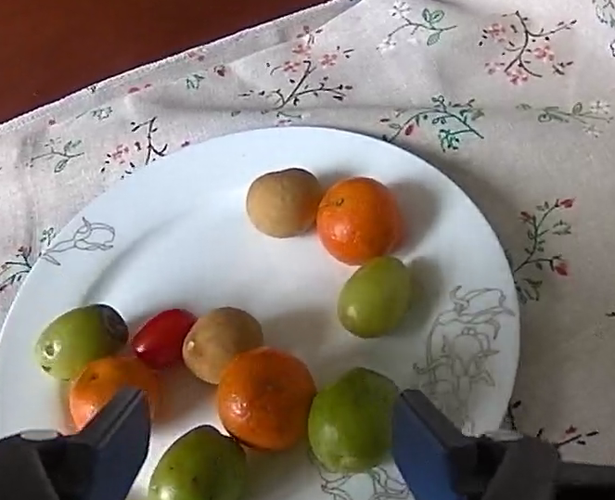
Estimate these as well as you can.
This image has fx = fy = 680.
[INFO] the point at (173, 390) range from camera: 24.9 cm.
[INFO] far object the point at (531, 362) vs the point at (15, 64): The point at (15, 64).
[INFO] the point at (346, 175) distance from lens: 28.6 cm.
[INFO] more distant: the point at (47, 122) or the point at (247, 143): The point at (47, 122).
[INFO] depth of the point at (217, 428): 23.7 cm.
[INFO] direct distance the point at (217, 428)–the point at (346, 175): 11.6 cm.
